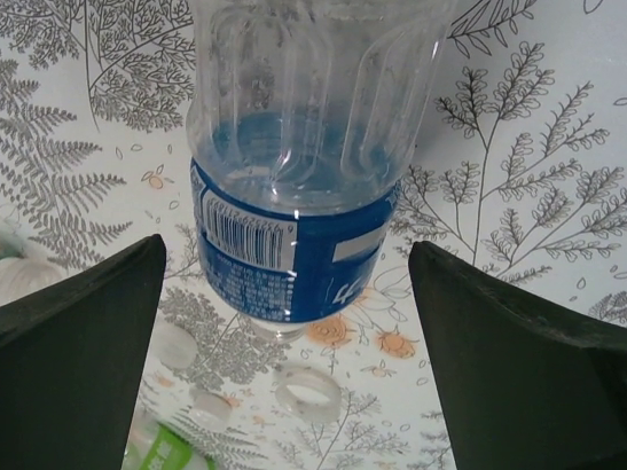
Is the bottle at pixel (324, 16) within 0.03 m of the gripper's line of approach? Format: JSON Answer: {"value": false}
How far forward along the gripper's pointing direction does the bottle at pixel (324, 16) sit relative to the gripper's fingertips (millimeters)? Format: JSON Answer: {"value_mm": 53}
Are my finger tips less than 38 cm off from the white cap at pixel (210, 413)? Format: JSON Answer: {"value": true}
